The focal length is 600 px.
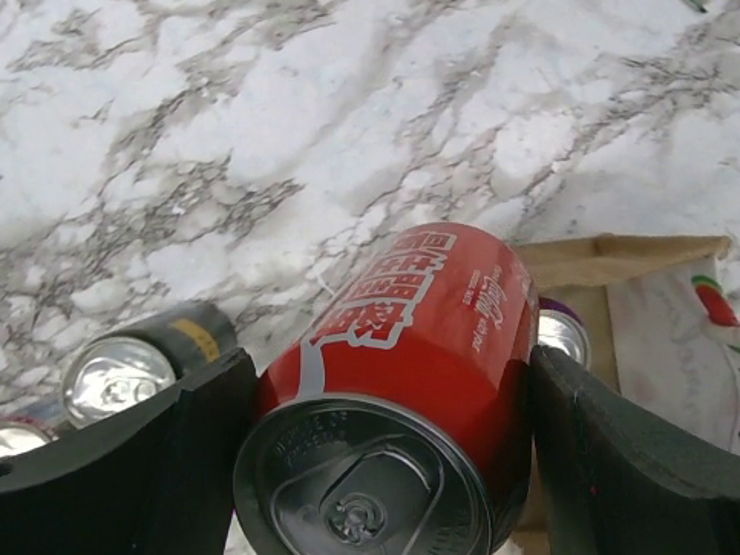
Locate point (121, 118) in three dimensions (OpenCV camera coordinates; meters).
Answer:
(-0.177, -0.113, 0.444)

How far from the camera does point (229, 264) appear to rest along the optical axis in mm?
447

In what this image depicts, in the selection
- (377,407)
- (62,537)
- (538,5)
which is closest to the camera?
(62,537)

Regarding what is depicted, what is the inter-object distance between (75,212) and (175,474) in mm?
401

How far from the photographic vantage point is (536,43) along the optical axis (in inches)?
17.31

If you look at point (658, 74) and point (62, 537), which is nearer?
point (62, 537)

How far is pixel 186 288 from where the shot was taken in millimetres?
448

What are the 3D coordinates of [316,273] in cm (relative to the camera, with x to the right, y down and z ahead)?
(-3.9, -0.3, 44.7)

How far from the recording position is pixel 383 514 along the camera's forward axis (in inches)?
4.56

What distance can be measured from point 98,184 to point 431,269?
0.368 meters

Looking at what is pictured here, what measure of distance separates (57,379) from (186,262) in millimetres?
126

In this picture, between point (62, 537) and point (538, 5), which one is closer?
point (62, 537)

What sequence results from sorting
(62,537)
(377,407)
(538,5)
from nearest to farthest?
(62,537)
(377,407)
(538,5)

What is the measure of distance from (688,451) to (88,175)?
0.452 metres

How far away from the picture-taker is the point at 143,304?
449 millimetres

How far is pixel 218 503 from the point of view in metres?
0.119

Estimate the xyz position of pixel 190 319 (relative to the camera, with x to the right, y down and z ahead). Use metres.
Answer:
(-0.110, 0.026, 0.381)

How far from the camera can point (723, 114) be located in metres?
0.440

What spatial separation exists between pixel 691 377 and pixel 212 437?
33.8cm

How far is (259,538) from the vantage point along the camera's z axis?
0.417 ft

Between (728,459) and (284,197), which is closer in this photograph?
(728,459)

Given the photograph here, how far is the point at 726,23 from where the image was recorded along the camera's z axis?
1.435 ft

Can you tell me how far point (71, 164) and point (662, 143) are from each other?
0.436m
